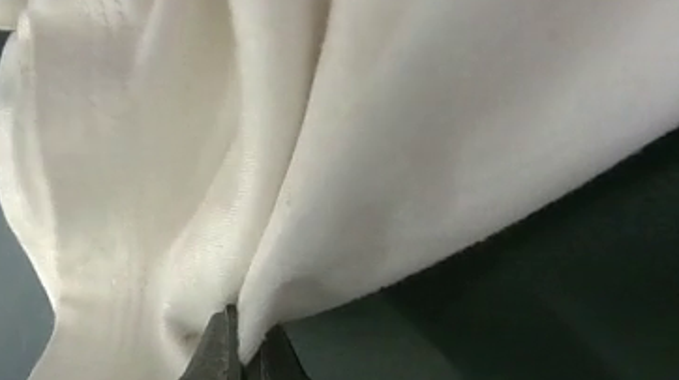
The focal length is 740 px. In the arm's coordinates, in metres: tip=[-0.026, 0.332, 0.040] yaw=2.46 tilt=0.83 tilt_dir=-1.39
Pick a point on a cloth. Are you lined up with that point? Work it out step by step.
Cloth: pixel (338, 21)
Spot straight below the gripper: (324, 284)
Offset right in the image ≈ 0.016 m
Offset up in the image ≈ 0.062 m
Image right, in the arm's axes = (cos(yaw), sin(yaw)) = (cos(2.46), sin(2.46)) = (-0.777, 0.630)
Image up, in the arm's axes = (-sin(yaw), cos(yaw)) = (-0.630, -0.777)
Move = offset right * image right + offset up * image up = 0.016 * (-0.777, 0.630) + 0.062 * (-0.630, -0.777) = (-0.051, -0.038) m
Goal = tip + move = (-0.026, 0.332) + (-0.051, -0.038) = (-0.077, 0.294) m
Distance to move = sqrt((-0.051)^2 + (-0.038)^2) = 0.064 m
Lined up (within 0.02 m)? 0.064 >= 0.02, so no
